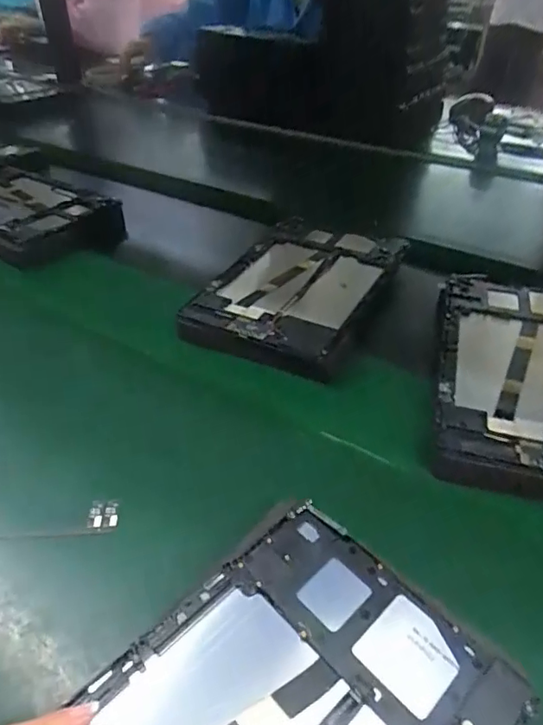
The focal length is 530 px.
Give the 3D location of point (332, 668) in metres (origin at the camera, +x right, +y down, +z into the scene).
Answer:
(0.029, 0.144, 0.249)

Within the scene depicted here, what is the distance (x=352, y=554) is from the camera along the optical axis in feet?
0.964

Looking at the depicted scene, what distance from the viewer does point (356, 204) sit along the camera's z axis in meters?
1.053

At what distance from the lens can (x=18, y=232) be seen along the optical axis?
0.623 meters

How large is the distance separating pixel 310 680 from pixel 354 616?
38mm

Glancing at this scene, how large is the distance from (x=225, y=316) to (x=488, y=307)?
24.5cm

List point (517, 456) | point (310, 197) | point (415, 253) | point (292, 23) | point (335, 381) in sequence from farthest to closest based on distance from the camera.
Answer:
point (292, 23)
point (310, 197)
point (415, 253)
point (335, 381)
point (517, 456)

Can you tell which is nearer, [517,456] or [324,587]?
[324,587]

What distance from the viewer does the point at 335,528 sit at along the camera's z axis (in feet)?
0.981

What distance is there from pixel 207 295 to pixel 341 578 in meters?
0.303

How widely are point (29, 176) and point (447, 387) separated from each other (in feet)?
2.129

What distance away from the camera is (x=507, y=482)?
35.7 cm

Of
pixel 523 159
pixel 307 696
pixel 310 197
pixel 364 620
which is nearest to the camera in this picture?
pixel 307 696

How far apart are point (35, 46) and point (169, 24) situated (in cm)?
61.7

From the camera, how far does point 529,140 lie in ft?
3.015

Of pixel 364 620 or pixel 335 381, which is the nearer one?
pixel 364 620

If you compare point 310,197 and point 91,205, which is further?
point 310,197

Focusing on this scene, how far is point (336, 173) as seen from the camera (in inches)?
40.49

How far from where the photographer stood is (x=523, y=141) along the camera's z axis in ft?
2.993

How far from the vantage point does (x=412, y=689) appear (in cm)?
24.3

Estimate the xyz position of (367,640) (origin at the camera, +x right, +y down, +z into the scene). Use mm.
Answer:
(47, 137, 260)

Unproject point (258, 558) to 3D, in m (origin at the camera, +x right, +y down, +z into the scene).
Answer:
(-0.007, 0.108, 0.292)

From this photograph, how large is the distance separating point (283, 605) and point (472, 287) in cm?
36.6
